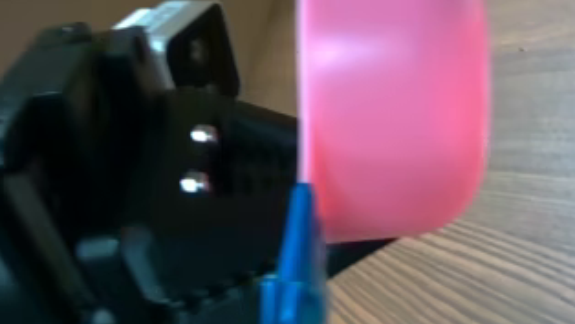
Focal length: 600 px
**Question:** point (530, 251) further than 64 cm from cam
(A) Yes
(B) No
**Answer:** (B) No

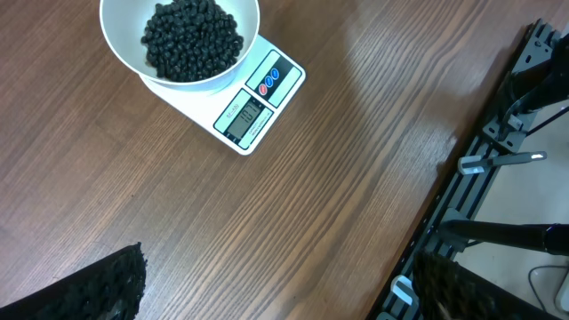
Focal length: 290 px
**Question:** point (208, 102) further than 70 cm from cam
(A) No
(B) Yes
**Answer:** (A) No

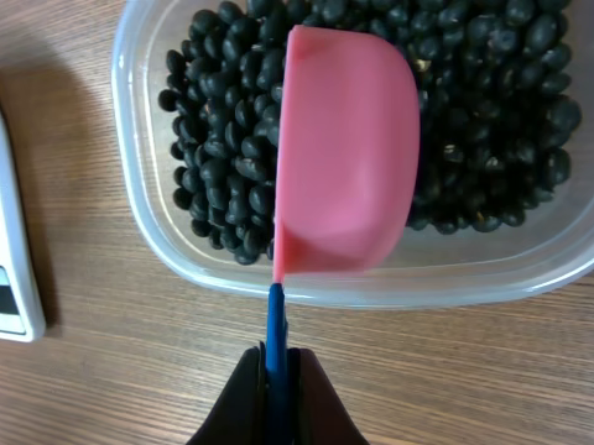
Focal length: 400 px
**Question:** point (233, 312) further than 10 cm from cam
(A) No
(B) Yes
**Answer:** (B) Yes

